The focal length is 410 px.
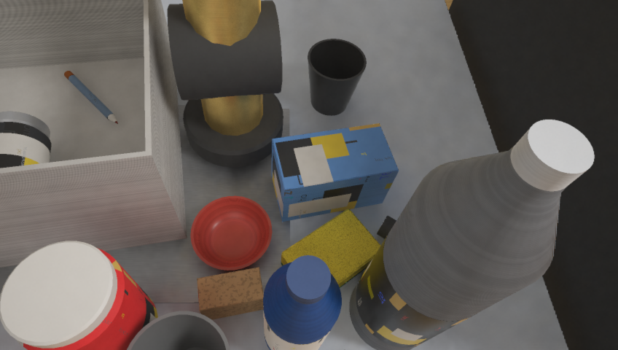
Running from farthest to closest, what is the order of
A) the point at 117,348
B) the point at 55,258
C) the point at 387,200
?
1. the point at 387,200
2. the point at 117,348
3. the point at 55,258

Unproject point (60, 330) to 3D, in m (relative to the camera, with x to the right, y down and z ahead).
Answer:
(-0.170, 0.106, 0.282)

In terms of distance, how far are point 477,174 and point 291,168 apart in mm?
246

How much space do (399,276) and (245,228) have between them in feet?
0.772

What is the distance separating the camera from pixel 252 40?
400mm

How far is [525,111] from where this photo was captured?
559mm

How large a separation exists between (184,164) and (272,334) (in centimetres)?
26.9

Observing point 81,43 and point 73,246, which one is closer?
point 73,246

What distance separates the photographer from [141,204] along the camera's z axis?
38.9cm

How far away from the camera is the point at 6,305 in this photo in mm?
288

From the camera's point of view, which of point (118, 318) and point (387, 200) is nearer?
point (118, 318)

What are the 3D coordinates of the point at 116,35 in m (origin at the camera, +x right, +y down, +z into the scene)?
(-0.265, -0.192, 0.566)

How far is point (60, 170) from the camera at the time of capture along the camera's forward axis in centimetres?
32.1

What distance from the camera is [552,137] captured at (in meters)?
0.189

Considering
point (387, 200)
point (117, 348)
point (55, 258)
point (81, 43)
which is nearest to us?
point (55, 258)

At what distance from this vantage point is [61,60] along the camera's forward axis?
0.583 m

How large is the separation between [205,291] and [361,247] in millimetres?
170

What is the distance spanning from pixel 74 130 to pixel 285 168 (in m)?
0.296

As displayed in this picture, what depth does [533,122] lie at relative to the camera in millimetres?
544

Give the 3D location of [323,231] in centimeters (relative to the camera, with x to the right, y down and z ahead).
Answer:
(1.6, 6.3, 45.7)

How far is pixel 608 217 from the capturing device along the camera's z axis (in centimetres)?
42.5

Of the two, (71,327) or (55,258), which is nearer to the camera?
(71,327)

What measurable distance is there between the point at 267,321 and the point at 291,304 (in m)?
0.041
